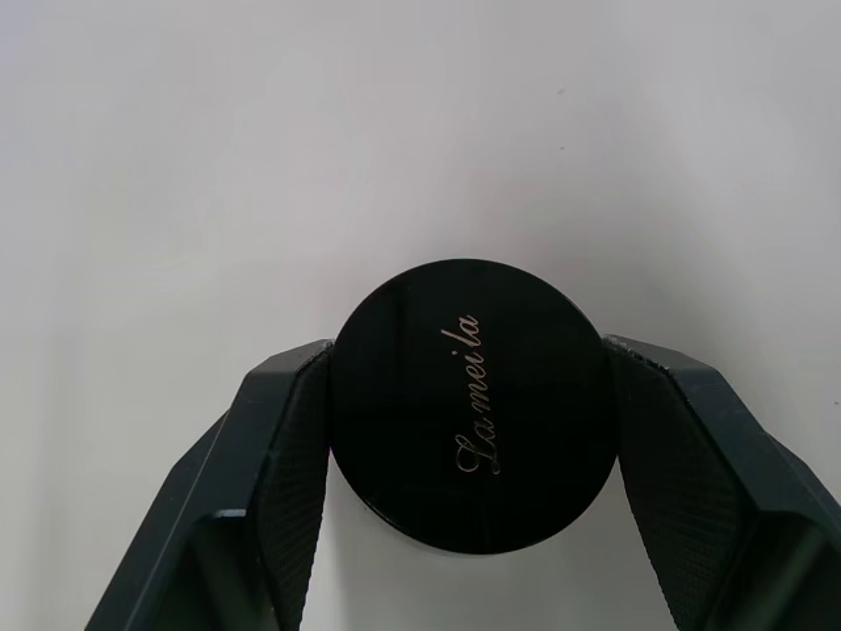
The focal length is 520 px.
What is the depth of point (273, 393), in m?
0.068
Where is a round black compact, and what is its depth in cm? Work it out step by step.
Pixel: (475, 433)
Opposite edges: (473, 260), (473, 552)
Apparent size = 552 - 260 = 292 px
Actual size ≈ 4.7 cm
Depth = focal length × actual size / apparent size = 520 × 4.7 / 292 = 8.4 cm
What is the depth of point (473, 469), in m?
0.079
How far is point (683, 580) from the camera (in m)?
0.065
